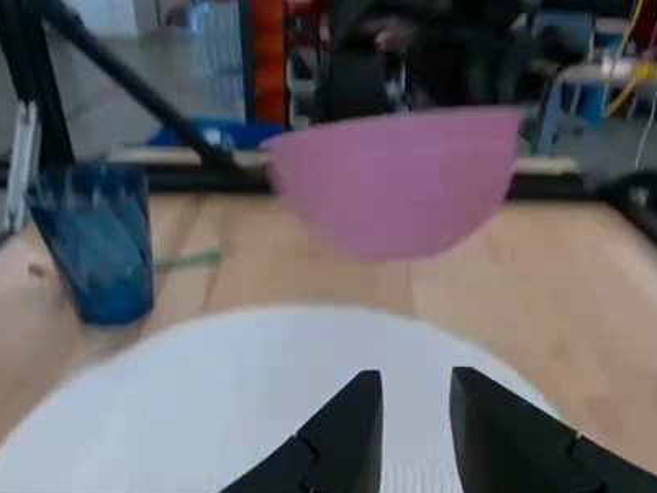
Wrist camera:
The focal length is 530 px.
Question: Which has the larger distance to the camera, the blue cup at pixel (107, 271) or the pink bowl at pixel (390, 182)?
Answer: the blue cup

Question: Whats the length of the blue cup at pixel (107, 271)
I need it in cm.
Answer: about 13.3 cm

